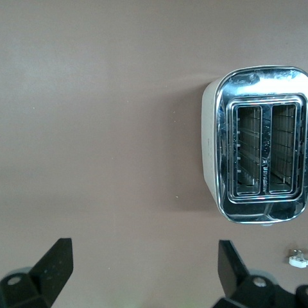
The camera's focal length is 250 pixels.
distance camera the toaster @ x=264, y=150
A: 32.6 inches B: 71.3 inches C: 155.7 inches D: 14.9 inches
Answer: D
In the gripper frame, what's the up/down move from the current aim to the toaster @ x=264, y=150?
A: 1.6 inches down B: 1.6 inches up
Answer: B
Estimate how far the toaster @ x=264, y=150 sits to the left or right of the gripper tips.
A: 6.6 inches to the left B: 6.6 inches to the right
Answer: B
